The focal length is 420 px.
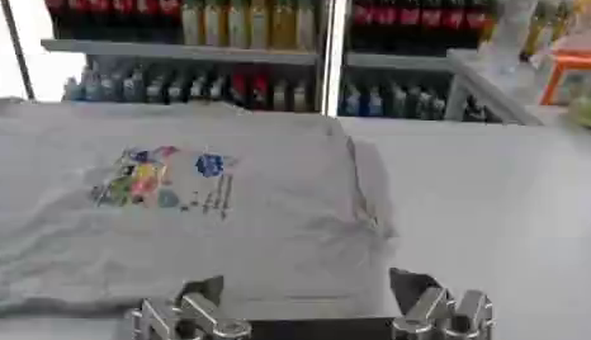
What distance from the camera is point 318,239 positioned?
40.3cm

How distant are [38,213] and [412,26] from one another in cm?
123.0

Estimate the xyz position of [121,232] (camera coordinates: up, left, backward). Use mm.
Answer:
(-60, 166, -397)

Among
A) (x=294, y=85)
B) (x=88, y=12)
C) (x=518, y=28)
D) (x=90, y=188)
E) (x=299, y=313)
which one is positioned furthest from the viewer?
(x=294, y=85)

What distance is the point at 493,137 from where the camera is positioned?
0.653m

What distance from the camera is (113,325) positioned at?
0.994 feet

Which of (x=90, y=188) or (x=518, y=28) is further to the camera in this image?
(x=518, y=28)

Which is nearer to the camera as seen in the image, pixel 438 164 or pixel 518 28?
pixel 438 164

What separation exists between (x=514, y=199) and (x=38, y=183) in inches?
21.57

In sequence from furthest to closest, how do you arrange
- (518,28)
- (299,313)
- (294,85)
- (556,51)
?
(294,85), (518,28), (556,51), (299,313)

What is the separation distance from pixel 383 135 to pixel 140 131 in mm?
356

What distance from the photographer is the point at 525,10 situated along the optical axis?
3.105 feet

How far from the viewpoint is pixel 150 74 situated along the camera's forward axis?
1574 mm

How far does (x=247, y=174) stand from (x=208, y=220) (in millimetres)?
102

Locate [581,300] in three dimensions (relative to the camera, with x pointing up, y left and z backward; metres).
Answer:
(-0.111, -0.245, -0.348)

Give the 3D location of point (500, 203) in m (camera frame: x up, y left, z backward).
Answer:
(-0.039, -0.237, -0.480)

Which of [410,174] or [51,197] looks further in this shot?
[410,174]

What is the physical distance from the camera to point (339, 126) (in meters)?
0.645

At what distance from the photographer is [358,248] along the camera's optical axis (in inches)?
15.46

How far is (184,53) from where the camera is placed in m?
1.383

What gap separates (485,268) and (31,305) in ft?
1.244

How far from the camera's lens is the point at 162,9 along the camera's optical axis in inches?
52.51

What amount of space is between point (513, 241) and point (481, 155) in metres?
0.205
